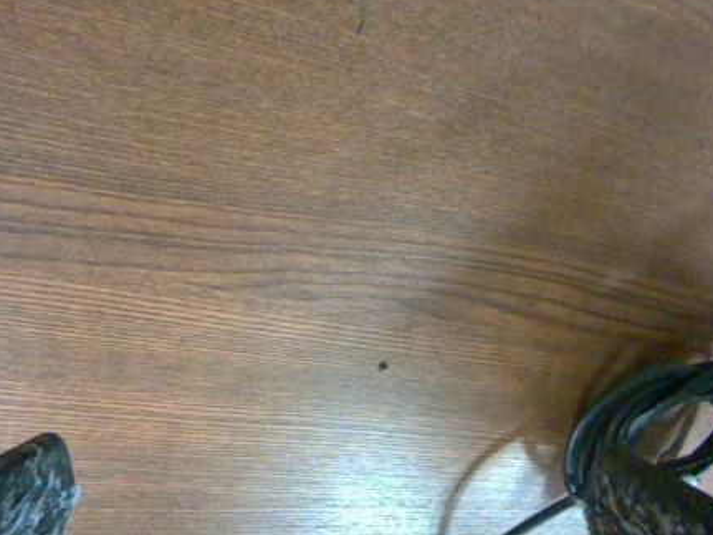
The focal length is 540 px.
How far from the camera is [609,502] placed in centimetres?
9.0

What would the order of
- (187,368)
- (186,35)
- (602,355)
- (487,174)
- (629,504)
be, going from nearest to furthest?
(629,504), (186,35), (187,368), (487,174), (602,355)

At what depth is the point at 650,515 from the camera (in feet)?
0.260

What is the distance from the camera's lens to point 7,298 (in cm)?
20.8

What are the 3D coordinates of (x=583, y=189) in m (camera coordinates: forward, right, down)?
(0.281, 0.117, -0.040)

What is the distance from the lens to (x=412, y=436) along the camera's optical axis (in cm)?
28.0

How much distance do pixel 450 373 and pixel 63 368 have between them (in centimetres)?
18.2

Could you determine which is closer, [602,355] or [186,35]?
[186,35]

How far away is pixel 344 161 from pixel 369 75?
38 mm

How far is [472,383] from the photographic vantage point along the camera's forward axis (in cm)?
28.5

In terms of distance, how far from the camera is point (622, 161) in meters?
0.285

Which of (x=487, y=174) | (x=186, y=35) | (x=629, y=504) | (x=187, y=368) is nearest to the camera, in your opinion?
(x=629, y=504)

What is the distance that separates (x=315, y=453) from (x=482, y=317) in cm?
10.9

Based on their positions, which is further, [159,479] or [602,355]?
[602,355]

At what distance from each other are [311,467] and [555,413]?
14.3cm

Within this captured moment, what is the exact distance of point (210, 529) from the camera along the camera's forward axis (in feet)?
0.841

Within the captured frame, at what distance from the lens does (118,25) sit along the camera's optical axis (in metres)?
0.202

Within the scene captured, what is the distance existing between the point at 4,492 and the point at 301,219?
176 millimetres

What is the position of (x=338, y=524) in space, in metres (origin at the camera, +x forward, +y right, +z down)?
(0.278, -0.010, 0.135)

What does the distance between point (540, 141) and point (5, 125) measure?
233 millimetres

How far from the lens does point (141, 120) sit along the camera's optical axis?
0.692 ft

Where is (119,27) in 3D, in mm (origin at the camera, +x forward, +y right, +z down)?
(202, -90, -91)

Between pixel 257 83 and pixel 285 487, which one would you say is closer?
pixel 257 83
